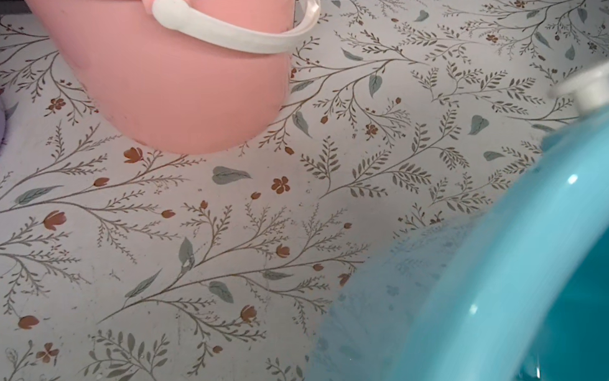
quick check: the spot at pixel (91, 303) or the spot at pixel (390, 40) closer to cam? spot at pixel (91, 303)
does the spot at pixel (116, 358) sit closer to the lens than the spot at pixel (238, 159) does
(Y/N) Y.
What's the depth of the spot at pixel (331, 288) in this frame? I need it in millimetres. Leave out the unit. 332
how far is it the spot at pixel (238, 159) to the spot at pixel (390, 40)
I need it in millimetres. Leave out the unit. 228
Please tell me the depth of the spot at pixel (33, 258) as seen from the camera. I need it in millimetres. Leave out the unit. 345
